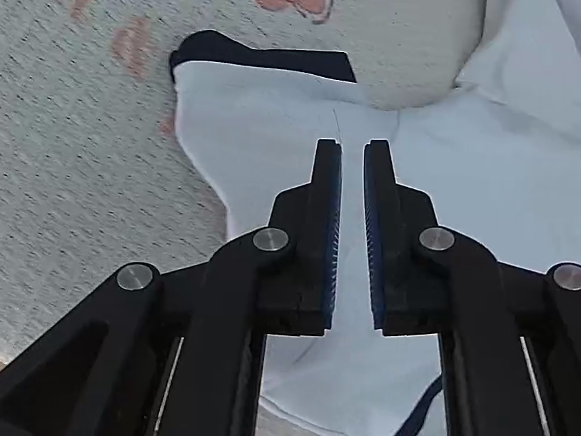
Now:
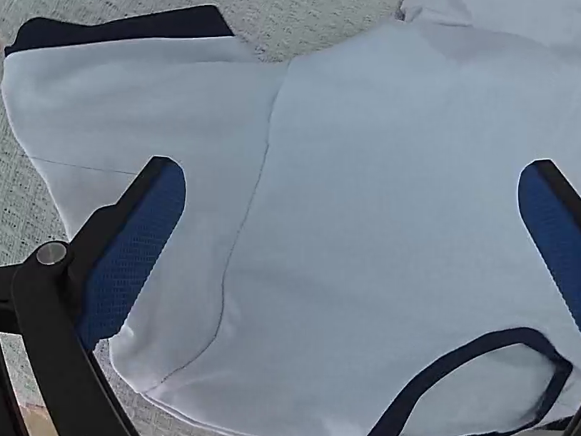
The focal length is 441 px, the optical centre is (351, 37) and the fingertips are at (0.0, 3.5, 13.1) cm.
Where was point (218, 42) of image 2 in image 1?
[347, 86]
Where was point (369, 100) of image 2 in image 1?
[451, 154]
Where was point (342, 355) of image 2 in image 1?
[395, 357]
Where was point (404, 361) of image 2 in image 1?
[429, 366]
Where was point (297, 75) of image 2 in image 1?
[404, 126]
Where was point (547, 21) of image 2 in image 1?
[558, 111]
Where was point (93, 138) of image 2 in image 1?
[247, 156]
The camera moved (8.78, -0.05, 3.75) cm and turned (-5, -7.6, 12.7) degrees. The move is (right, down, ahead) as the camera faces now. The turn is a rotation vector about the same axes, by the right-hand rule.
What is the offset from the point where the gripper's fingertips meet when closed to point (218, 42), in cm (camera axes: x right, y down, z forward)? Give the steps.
Same point in image 1: (347, 86)
Lens distortion: small
Without the rotation = (347, 86) rotated by (5, 7.6, -12.7) degrees = (412, 41)
Shift in x = 412 - 218 = 194 px
Pixels from centre = 412 - 351 = 61 px
Depth = (focal length * move right - pixels from centre * move ahead) / shift = (441 * 8.78 - 61 * 3.75) / 194 = (3871.98 - 228.75) / 194 = 3643.23 / 194 = 18.8 cm
Right of the camera: about -5.9 cm
Down from the camera: about 0.2 cm
Offset = (right, down, depth) - fingertips = (-5.9, 0.2, 18.8) - (0.0, 3.5, 13.1) = (-5.9, -3.3, 5.7) cm
Between the fingers? no
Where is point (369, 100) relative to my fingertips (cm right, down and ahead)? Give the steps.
Same point in image 1: (451, 154)
Lens distortion: small
Without the rotation = (451, 154) rotated by (5, 7.6, -12.7) degrees = (532, 86)
Shift in x = 532 - 369 = 163 px
Pixels from centre = 532 - 351 = 181 px
Depth = (focal length * move right - pixels from centre * move ahead) / shift = (441 * 8.78 - 181 * 3.75) / 163 = (3871.98 - 678.75) / 163 = 3193.23 / 163 = 19.6 cm
Right of the camera = (x - centre x) * depth / focal length = (369 - 351) * 19.6 / 441 = 0.8 cm
Down from the camera = (y - centre y) * depth / focal length = (100 - 37) * 19.6 / 441 = 2.8 cm
Offset = (right, down, depth) - fingertips = (0.8, 2.8, 19.6) - (0.0, 3.5, 13.1) = (0.8, -0.7, 6.5) cm
Between the fingers? no
